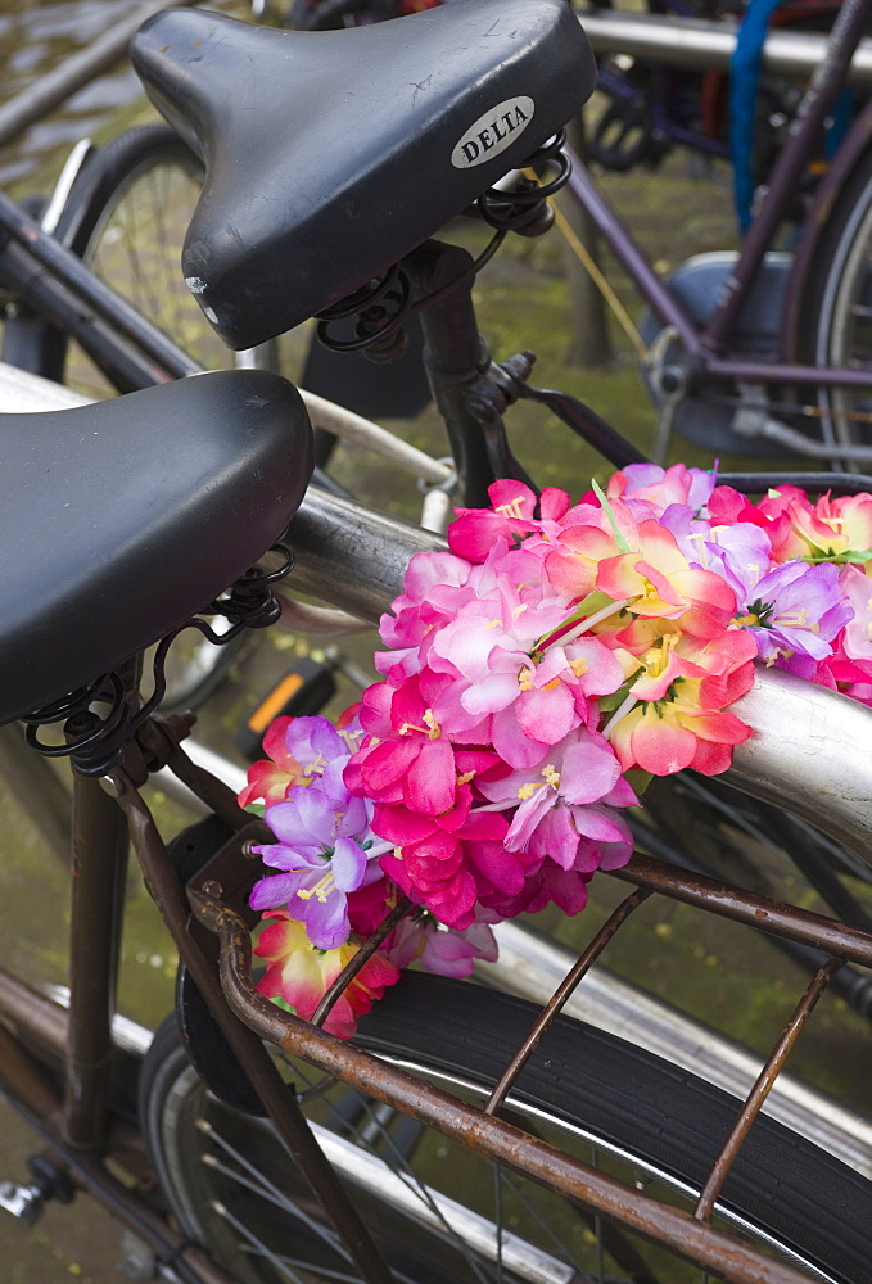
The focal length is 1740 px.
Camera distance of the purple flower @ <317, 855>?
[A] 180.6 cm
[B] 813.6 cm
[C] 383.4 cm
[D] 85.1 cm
[D] 85.1 cm
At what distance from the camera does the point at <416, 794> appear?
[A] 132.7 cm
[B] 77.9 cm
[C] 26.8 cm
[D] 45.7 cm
[B] 77.9 cm
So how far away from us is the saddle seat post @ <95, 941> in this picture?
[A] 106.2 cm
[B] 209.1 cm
[A] 106.2 cm
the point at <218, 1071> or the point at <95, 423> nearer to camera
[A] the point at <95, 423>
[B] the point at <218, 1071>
[A] the point at <95, 423>
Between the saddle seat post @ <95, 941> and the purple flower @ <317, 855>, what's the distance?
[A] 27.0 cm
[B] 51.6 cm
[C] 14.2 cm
[A] 27.0 cm
